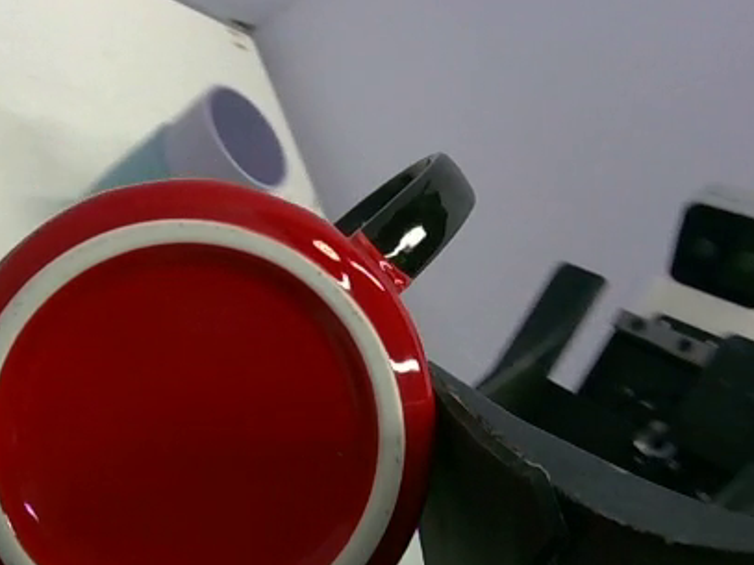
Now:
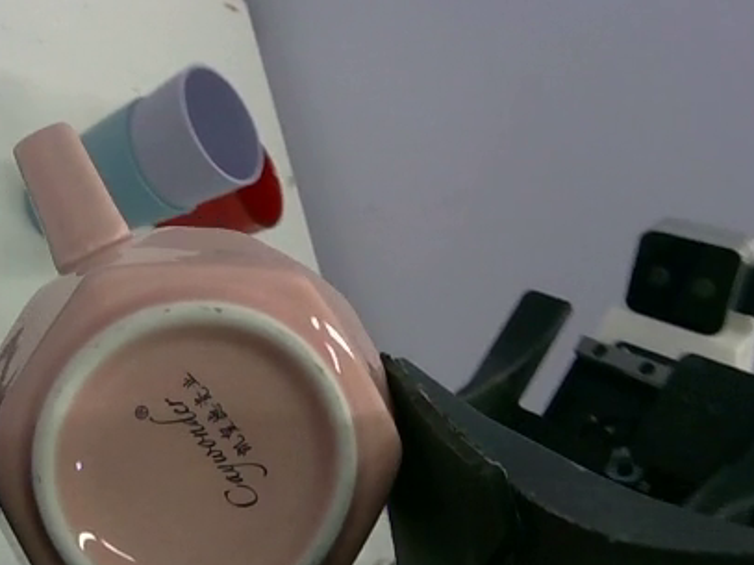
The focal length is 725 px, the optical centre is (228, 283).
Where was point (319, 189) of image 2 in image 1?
[345, 208]
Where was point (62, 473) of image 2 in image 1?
moved
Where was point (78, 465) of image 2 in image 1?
moved
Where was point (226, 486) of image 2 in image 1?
moved
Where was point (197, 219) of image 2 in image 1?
hidden
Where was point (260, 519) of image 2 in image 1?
moved
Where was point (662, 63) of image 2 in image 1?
[665, 43]
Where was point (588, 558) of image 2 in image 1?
on the gripper
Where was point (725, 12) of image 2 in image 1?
out of view
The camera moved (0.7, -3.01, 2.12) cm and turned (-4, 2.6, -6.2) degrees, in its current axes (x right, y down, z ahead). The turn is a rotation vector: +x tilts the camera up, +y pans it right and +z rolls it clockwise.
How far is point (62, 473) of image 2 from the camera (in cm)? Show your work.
In image 1: it moved, so can't triangulate
Depth by eye ≈ 11.0 cm
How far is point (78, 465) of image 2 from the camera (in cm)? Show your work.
In image 1: it moved, so can't triangulate
Depth by eye ≈ 11.0 cm
